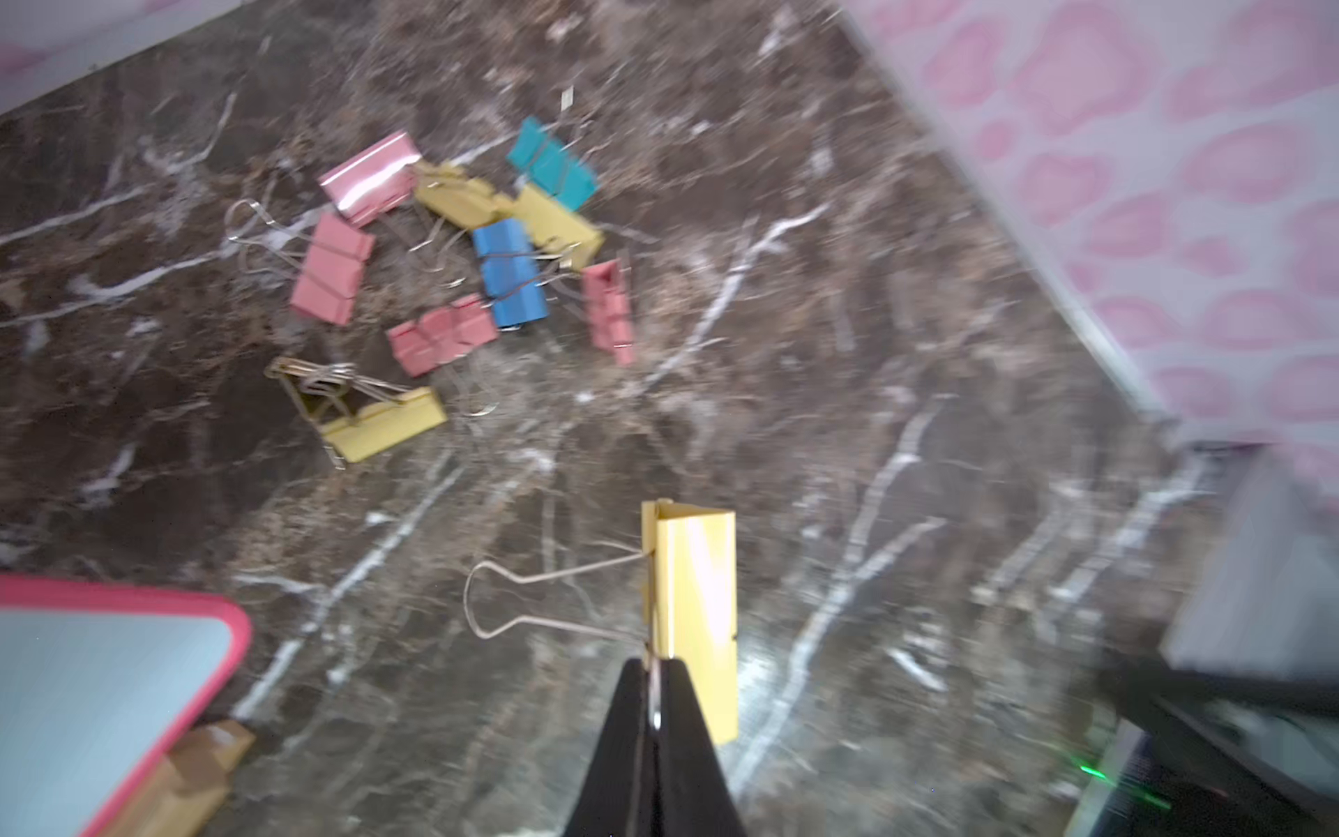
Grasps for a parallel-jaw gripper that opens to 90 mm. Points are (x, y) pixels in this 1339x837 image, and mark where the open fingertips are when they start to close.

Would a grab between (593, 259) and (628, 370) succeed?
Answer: Yes

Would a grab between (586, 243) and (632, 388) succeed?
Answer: Yes

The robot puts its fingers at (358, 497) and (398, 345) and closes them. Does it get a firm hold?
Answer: No

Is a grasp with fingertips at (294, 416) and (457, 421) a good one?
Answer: Yes

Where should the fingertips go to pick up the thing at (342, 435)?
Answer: [[297, 450], [464, 401]]

